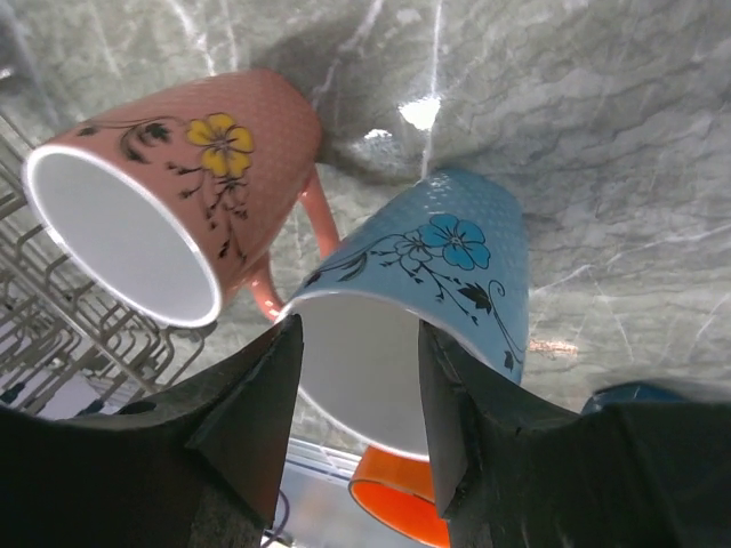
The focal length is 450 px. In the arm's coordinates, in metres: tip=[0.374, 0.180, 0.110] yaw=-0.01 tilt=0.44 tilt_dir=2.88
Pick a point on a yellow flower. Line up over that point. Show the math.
Yellow flower: at (230, 137)
Where the gripper would land: (447, 184)
Offset right in the picture ≈ -0.063 m
Offset up in the picture ≈ 0.041 m
Picture right, in the arm's axes = (cos(yaw), sin(yaw)) = (cos(-0.01), sin(-0.01)) = (1.000, -0.010)
Picture up, in the arm's axes = (-sin(yaw), cos(yaw)) = (0.010, 1.000)
Move = offset right * picture right + offset up * picture up = -0.063 * (1.000, -0.010) + 0.041 * (0.010, 1.000) = (-0.063, 0.042) m
Target = tip + move = (0.374, 0.180) + (-0.063, 0.042) = (0.311, 0.222) m
Length of the move = sqrt((-0.063)^2 + 0.042^2) = 0.076 m
Already lined up (within 0.02 m)? 0.076 >= 0.02, so no
